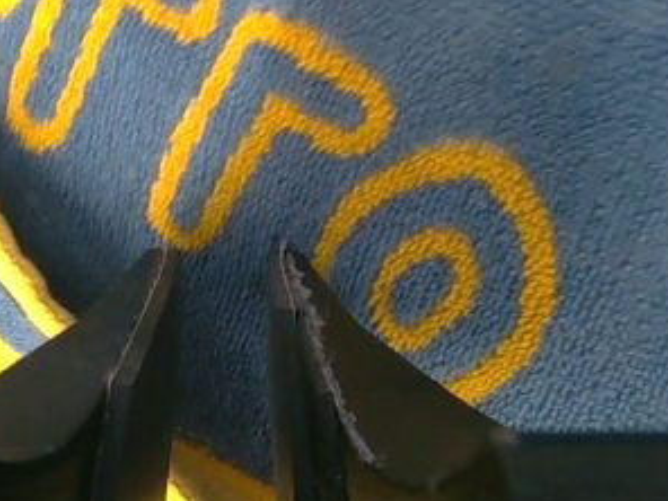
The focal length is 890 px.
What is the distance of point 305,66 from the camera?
0.436 ft

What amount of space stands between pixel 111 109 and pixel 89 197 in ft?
0.06

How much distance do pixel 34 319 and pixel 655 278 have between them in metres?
0.10

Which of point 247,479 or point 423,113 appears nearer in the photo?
point 423,113

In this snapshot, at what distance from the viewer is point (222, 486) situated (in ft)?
0.52

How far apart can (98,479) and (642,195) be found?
86mm

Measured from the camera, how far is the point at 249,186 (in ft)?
0.47

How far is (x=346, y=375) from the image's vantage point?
0.09 meters

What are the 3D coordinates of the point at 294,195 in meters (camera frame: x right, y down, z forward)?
(-0.007, -0.009, 0.141)

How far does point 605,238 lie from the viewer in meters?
0.13

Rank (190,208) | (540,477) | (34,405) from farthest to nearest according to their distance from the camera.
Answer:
(190,208)
(34,405)
(540,477)

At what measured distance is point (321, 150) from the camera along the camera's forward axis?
0.451 feet

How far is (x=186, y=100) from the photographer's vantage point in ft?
0.46

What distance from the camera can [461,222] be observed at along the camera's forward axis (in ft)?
0.44

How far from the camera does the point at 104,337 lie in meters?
0.10

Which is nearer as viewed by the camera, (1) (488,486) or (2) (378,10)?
(1) (488,486)

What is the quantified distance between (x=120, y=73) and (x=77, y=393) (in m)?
0.07

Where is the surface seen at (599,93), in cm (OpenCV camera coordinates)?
(3.6, -2.2, 12.4)

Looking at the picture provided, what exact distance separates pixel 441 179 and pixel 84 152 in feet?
0.20

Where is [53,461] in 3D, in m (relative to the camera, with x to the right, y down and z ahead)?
(-0.019, 0.014, 0.060)

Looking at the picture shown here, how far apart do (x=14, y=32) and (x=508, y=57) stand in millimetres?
83

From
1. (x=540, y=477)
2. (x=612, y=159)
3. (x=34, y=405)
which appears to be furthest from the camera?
(x=612, y=159)
